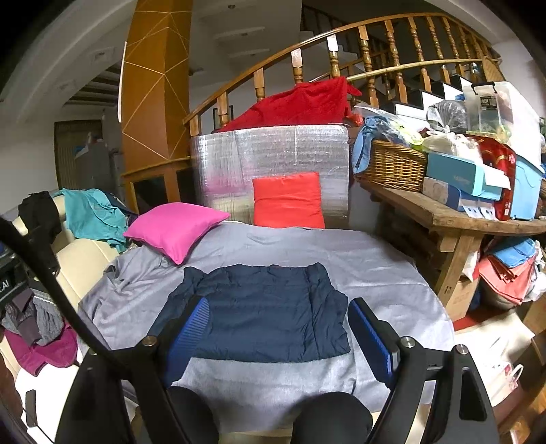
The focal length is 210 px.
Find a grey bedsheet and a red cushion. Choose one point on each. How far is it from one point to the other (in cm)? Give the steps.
Grey bedsheet: at (247, 397), depth ≈ 32.5 cm
Red cushion: at (285, 201), depth ≈ 114.5 cm
Gap in the image plane ≈ 53.5 cm
Depth gap = 114.5 - 32.5 = 82.0 cm
Total distance = √(gap in the image plane² + depth gap²) = √(53.5² + 82.0²) = 97.9 cm
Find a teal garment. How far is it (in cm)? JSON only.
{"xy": [103, 216], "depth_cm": 77.8}
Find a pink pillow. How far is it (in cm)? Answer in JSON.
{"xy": [171, 227], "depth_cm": 79.3}
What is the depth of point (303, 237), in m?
0.95
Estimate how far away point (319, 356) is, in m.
0.37
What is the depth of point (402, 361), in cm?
6.2
